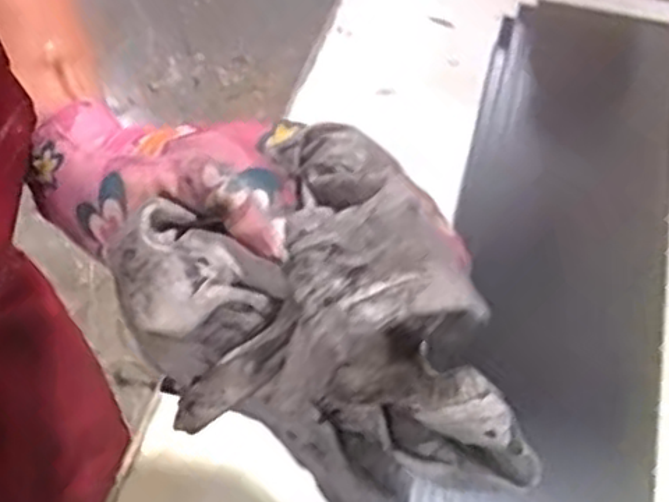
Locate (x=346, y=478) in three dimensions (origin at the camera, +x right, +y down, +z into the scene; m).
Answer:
(0.003, 0.071, 0.285)

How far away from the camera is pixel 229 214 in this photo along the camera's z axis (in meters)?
0.280

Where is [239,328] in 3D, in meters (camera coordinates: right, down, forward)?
(-0.029, 0.023, 0.264)

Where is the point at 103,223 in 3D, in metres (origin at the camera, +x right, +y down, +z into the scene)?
(-0.087, -0.010, 0.326)

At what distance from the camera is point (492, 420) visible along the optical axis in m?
0.279

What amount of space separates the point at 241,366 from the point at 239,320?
14 mm

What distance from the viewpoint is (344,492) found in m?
0.289

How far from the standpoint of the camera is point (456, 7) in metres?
0.777

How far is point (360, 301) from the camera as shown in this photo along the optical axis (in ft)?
0.712

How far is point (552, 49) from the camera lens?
0.662 meters

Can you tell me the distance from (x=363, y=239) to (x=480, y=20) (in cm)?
57.7

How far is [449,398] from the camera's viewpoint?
0.904 ft

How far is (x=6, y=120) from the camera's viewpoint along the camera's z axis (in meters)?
0.302

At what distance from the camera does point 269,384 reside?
0.863ft
